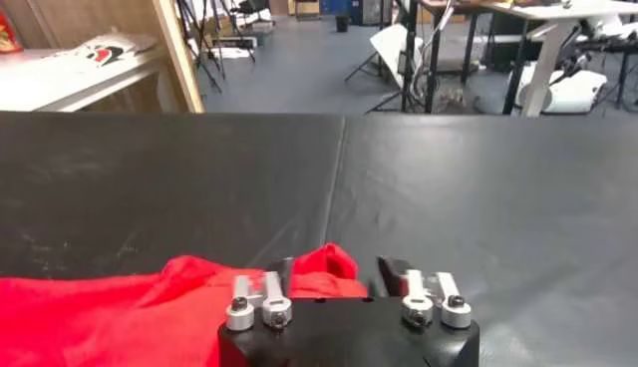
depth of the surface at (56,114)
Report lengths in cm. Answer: Approximately 57 cm
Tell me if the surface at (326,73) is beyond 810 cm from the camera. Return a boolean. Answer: False
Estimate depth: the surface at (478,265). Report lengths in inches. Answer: Approximately 10 in
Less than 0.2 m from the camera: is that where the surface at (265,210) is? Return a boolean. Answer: False
